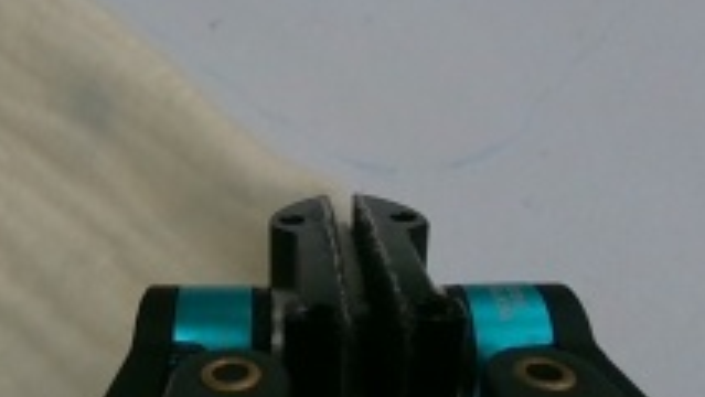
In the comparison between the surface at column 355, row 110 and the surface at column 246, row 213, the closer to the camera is the surface at column 246, row 213.
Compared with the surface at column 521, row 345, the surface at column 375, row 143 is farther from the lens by 89 mm.
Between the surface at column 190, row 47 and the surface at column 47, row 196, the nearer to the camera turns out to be the surface at column 47, row 196.
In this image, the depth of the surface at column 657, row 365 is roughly 147 mm.
